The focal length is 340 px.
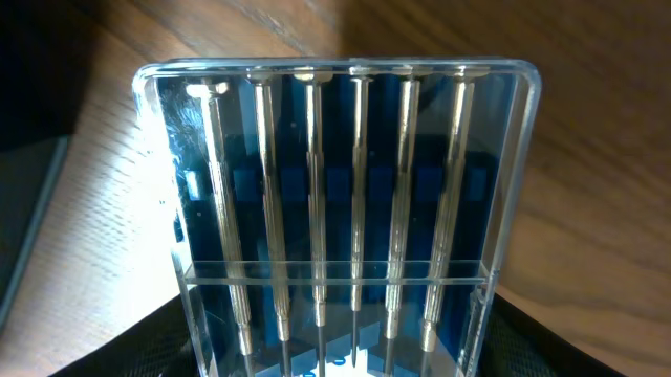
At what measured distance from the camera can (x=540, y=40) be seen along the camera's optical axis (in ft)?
0.405

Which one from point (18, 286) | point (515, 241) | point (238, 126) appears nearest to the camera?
point (238, 126)

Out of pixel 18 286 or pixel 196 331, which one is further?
pixel 18 286

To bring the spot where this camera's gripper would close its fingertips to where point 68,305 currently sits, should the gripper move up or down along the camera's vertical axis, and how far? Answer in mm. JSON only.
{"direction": "down", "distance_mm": 29}

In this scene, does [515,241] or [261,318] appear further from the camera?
[515,241]

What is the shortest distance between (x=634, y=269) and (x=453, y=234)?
0.497 ft

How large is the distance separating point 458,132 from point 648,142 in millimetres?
129

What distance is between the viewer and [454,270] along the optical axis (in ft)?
0.229

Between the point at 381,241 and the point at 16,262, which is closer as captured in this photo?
the point at 381,241

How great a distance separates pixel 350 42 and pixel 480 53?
49 mm

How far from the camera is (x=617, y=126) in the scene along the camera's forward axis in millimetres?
134

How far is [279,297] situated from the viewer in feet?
0.235

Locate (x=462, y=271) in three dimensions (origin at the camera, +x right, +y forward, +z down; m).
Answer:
(0.027, 0.070, 0.018)

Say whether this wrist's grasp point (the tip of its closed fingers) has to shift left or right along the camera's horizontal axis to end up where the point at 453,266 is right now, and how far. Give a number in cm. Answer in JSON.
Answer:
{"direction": "right", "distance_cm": 2.5}

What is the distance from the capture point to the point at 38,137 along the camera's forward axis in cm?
12.8

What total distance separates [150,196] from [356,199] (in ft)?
0.407

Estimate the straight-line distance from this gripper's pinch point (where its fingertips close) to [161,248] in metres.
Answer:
0.108

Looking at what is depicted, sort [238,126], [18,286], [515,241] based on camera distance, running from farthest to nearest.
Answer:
[18,286]
[515,241]
[238,126]

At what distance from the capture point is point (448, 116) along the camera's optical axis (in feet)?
0.198

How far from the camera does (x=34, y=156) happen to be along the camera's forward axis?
128mm

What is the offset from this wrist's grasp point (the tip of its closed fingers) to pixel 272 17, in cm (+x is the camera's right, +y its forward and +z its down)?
(-2.2, 2.9, -9.7)

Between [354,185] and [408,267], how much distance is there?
21 mm

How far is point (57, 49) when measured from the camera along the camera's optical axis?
0.429 ft

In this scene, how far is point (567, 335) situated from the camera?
17.5 centimetres

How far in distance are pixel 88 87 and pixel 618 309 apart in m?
0.262

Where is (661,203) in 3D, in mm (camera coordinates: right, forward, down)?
(141, 145, 7)

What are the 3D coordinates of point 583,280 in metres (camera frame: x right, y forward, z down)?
(0.120, 0.162, 0.045)
